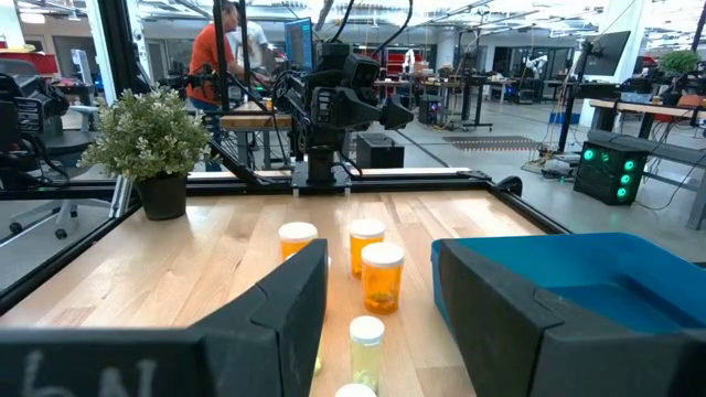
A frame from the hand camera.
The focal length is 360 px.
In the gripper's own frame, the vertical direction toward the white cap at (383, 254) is down.
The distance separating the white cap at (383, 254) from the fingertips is 10.8 inches.
